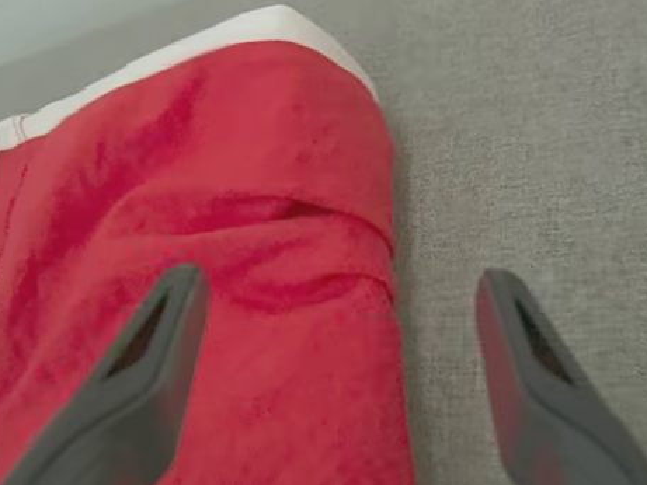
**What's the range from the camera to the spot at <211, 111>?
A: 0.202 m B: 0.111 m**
A: 0.202 m

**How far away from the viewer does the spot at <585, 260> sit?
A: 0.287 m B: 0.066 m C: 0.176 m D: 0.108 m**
C: 0.176 m

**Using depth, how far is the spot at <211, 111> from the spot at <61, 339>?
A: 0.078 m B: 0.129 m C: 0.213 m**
A: 0.078 m

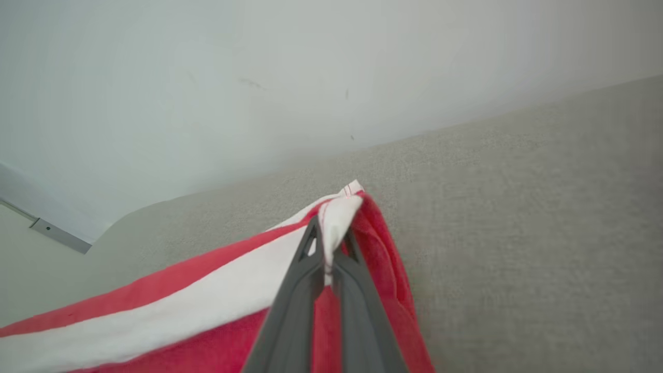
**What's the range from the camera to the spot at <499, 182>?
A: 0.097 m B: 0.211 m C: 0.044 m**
B: 0.211 m

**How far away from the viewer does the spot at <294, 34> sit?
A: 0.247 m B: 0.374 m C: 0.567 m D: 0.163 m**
B: 0.374 m

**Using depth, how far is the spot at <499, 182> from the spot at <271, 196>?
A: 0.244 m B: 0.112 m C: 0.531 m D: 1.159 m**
A: 0.244 m

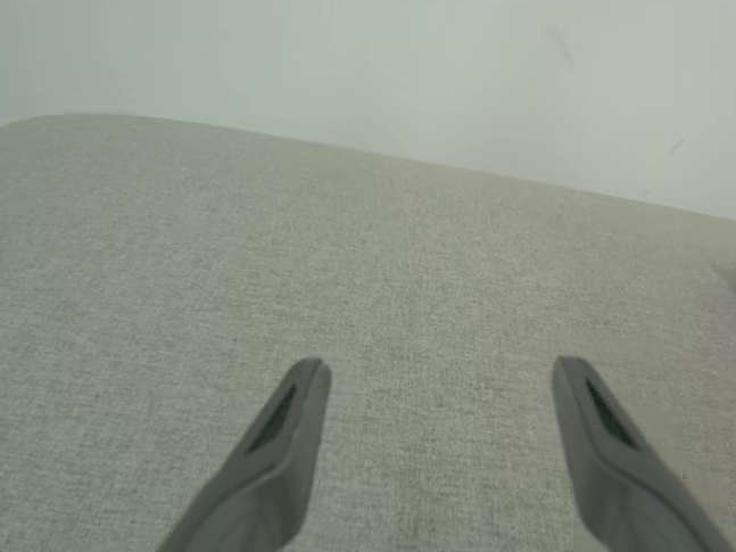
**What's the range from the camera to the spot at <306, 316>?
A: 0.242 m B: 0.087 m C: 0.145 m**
A: 0.242 m

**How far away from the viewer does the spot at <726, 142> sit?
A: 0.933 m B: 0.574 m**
B: 0.574 m

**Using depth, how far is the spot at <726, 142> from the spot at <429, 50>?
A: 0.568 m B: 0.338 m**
B: 0.338 m

